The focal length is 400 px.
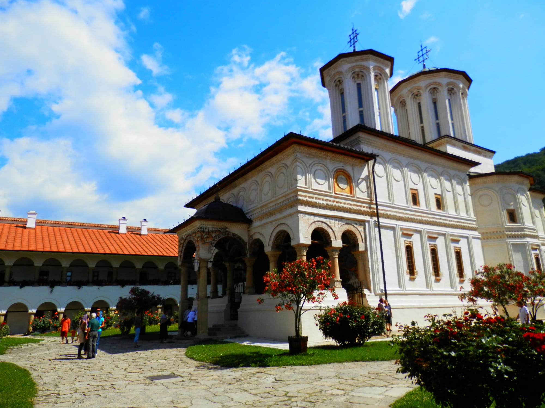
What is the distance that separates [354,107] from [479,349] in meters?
16.9

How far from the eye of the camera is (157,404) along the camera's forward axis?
593 cm

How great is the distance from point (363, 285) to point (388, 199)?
164 inches

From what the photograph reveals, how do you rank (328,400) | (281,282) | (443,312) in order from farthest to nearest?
(443,312) > (281,282) > (328,400)

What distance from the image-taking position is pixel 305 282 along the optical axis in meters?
10.6

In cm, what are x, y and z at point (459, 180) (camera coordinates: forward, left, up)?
(2086, -979, 125)

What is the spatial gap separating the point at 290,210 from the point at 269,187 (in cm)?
221

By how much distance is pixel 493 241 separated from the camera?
2169cm

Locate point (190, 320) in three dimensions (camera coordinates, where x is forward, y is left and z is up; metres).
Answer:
(15.98, 3.29, -4.70)

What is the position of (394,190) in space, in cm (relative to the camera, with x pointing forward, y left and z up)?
(1780, -548, 62)

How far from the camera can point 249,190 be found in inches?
718

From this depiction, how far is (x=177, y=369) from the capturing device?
29.4 ft

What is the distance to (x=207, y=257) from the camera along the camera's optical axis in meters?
15.6

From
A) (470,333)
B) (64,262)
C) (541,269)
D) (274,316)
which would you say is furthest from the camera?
(64,262)

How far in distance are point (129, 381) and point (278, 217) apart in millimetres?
8816

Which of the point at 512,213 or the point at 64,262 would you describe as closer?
the point at 512,213

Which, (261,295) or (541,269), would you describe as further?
(541,269)

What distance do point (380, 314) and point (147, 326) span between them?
1565 cm

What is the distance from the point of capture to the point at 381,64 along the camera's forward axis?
20359mm

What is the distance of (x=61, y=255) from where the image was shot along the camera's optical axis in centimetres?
2658

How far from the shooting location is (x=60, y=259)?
26.7 metres

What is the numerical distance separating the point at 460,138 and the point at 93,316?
69.5 feet

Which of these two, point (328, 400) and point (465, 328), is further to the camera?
point (328, 400)
